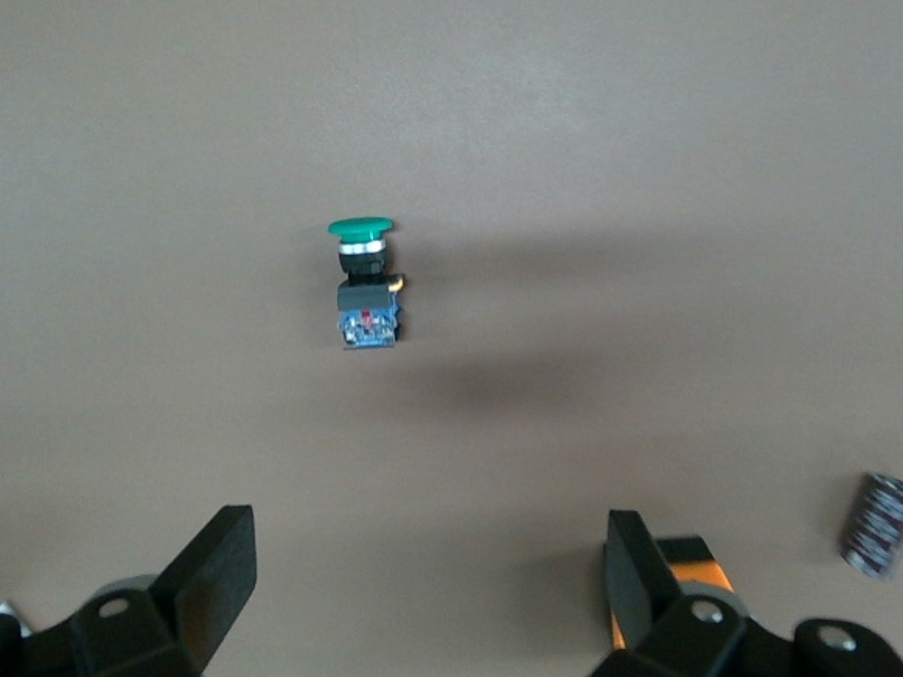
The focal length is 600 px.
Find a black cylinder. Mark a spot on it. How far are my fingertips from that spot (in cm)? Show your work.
Where the fingertips would meet: pixel (436, 525), depth ≈ 16.4 cm
Black cylinder: pixel (882, 525), depth ≈ 39.0 cm
Forward = object depth − fingertip depth = 39.0 − 16.4 = 22.6 cm
Right of the fingertips ≈ 27.7 cm
Down from the fingertips ≈ 8.4 cm
Distance = √(forward² + right² + down²) = √(22.6² + 27.7² + 8.4²) = 36.7 cm
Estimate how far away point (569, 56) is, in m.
0.357
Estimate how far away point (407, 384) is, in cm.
40.5
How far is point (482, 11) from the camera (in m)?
0.354
